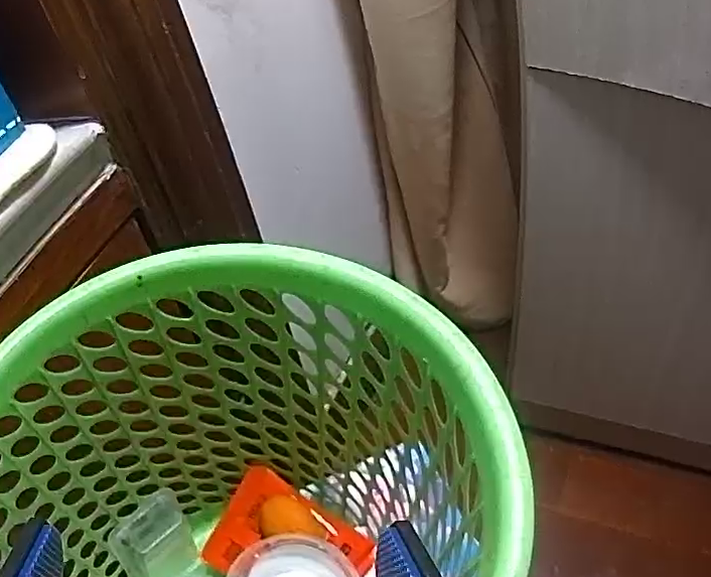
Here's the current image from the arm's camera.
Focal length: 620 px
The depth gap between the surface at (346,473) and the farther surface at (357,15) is 9.9 in.
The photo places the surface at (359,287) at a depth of 11.9 in.
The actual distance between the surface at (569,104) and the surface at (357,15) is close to 11.7 in.
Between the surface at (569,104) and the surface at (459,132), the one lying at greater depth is the surface at (459,132).
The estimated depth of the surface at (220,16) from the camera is 17.4 in.
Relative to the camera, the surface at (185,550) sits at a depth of 16.5 in.
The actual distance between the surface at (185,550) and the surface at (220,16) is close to 16.1 in.
